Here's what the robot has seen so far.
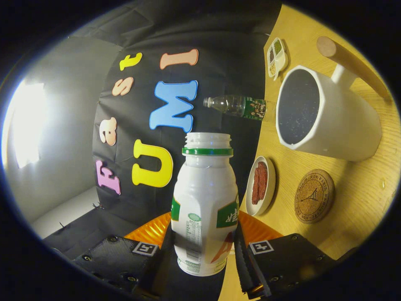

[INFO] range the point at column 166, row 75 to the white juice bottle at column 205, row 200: 0.945 m
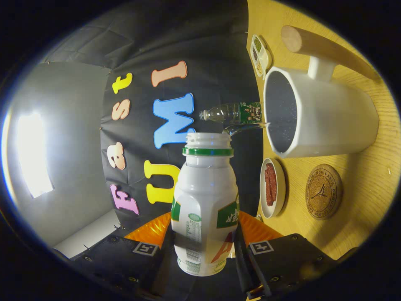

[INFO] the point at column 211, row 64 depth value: 0.713 m
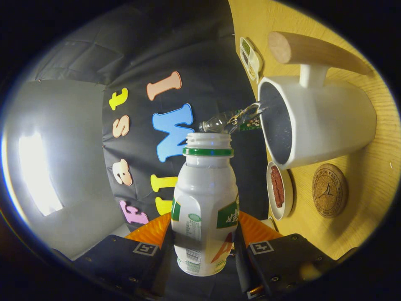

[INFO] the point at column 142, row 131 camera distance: 0.914 m
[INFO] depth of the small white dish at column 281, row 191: 0.278 m
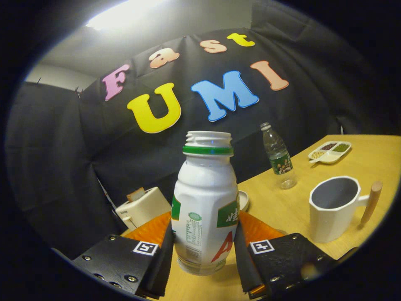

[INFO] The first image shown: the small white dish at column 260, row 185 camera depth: 0.308 m
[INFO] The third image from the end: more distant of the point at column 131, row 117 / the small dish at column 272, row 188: the point at column 131, row 117
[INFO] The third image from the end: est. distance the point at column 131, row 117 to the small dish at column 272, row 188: 1.018 m
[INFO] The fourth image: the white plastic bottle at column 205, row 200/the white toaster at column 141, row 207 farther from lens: the white toaster
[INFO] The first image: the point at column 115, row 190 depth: 0.903 m
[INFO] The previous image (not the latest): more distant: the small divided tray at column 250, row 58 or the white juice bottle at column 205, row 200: the small divided tray
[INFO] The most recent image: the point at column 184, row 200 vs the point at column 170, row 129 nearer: the point at column 184, row 200
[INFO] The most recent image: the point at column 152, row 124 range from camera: 0.743 m
